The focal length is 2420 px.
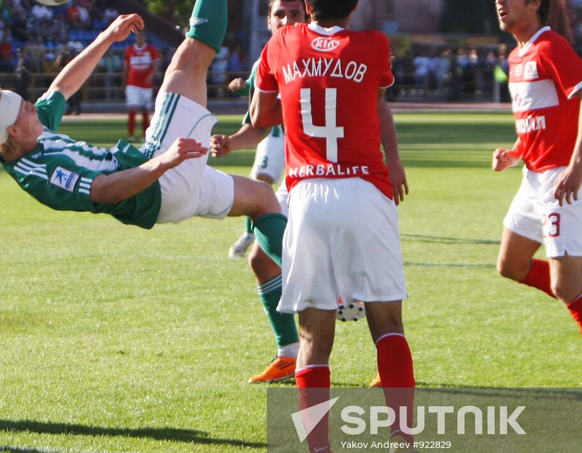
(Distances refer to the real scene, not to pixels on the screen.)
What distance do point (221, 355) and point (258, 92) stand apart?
150 inches

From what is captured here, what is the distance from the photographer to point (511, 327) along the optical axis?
605 inches

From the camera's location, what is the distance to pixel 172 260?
20841 millimetres

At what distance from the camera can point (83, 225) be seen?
25.7 meters

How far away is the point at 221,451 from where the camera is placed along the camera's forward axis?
10298 mm

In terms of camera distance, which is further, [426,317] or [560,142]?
[426,317]

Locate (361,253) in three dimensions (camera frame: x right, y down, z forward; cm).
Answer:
(27, 10, 931)

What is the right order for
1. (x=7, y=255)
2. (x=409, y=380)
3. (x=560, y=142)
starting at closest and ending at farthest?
(x=409, y=380)
(x=560, y=142)
(x=7, y=255)

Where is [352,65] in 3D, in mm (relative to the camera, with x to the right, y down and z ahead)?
(237, -620, 9324)

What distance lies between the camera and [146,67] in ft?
162

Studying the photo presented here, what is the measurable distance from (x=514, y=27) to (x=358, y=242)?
2863 millimetres

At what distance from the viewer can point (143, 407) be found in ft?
38.3

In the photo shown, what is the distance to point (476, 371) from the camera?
1306 centimetres

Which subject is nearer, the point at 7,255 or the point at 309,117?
the point at 309,117

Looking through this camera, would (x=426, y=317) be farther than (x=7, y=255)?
No

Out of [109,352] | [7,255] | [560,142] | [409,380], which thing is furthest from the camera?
[7,255]

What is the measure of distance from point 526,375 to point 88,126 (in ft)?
161

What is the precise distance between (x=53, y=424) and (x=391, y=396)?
2.22 metres

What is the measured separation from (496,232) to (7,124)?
14.4m

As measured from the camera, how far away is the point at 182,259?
21.0 meters

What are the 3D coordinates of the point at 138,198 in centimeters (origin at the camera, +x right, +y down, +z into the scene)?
(-72, -13, 1138)

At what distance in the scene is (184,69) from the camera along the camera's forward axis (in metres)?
12.4

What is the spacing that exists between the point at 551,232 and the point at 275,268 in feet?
7.13
